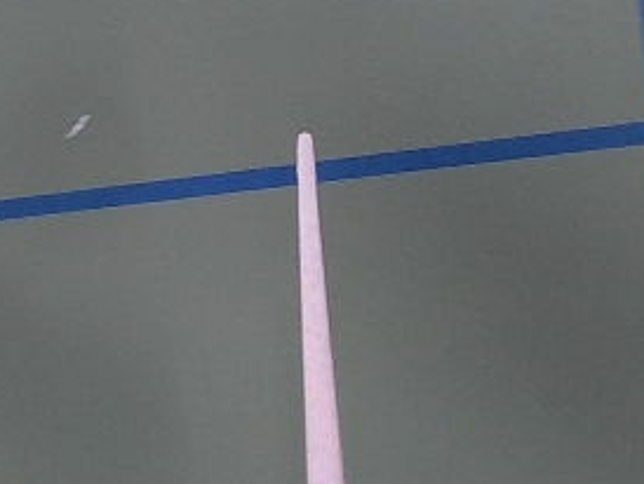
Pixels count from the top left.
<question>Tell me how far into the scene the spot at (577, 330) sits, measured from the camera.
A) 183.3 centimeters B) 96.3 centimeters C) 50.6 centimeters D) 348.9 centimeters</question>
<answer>C)</answer>
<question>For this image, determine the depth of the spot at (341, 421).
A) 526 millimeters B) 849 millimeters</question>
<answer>A)</answer>
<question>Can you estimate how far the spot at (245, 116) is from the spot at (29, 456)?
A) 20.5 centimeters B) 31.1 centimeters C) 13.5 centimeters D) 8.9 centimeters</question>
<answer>A)</answer>
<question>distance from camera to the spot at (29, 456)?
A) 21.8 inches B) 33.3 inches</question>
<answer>A)</answer>
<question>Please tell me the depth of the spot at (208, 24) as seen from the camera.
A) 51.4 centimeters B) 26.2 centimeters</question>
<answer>A)</answer>
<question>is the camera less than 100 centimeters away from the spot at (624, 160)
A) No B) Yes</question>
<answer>B)</answer>
